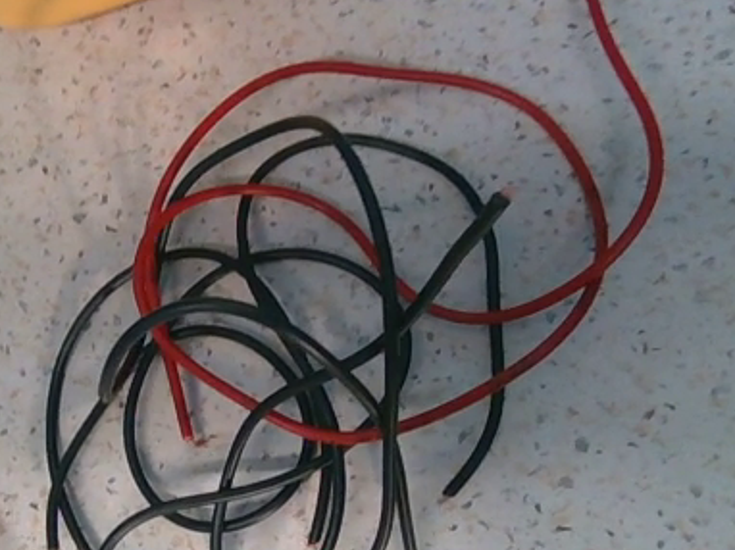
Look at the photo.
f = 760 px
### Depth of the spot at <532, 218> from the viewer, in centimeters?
around 21.0 centimeters

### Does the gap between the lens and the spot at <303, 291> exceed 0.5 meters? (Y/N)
N

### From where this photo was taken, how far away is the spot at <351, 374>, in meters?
around 0.193 meters

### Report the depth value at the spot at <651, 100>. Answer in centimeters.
around 21.4 centimeters

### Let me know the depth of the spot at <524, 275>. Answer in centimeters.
around 20.7 centimeters

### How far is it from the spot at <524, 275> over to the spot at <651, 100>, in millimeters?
around 57 millimeters

